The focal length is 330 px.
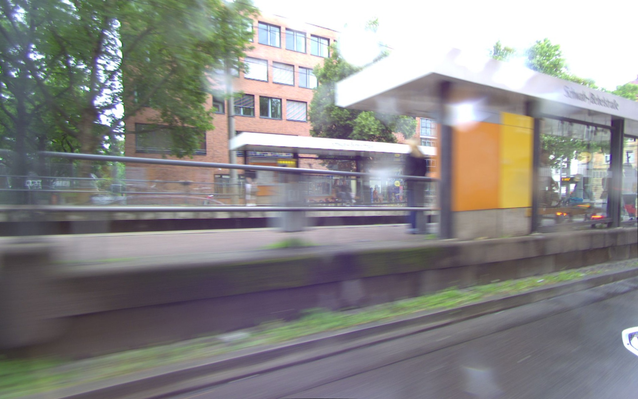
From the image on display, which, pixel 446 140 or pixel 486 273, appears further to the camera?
pixel 486 273

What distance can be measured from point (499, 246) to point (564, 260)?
2.44 m

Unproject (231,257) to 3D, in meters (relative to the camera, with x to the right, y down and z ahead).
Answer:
(-1.04, 0.62, 3.78)

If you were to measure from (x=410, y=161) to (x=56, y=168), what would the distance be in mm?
4616

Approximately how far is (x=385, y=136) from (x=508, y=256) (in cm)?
1716

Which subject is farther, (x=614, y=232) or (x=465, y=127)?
(x=614, y=232)

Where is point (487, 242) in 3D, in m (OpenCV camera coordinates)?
(2.68, 0.63, 5.28)

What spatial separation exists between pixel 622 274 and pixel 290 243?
722 centimetres

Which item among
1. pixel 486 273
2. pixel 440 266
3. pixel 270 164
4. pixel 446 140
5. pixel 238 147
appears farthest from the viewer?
pixel 270 164

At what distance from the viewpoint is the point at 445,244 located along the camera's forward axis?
16.0ft

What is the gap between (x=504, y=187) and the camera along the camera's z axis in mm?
5604

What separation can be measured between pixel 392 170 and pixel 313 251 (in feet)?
88.5

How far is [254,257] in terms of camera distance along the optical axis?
385 cm

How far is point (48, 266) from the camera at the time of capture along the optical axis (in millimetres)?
2450

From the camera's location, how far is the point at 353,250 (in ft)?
13.8

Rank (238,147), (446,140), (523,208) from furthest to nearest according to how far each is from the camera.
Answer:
(238,147) → (523,208) → (446,140)

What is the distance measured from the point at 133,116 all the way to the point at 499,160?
26912 millimetres

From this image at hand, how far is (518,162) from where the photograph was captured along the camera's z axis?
19.0ft

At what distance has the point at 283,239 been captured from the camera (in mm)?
3777

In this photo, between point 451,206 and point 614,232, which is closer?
point 451,206

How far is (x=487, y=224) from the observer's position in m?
5.43

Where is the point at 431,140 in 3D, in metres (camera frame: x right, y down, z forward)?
(1.78, -0.96, 5.27)

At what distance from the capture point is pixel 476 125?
5.17 metres
